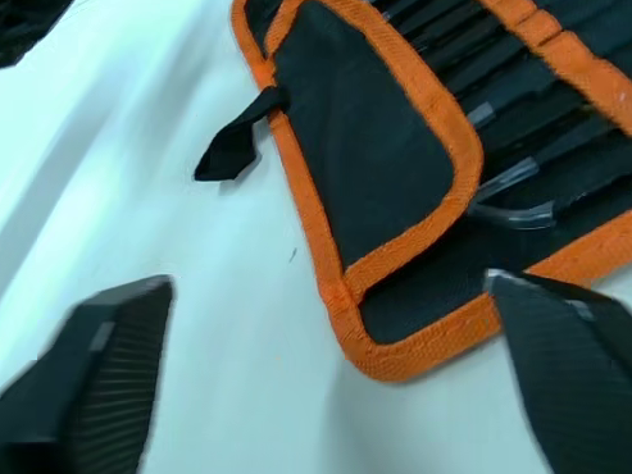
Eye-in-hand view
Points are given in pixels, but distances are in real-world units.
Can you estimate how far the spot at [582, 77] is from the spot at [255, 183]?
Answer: 0.127 m
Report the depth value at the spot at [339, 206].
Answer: 0.180 m
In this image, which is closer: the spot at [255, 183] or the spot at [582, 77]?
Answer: the spot at [582, 77]
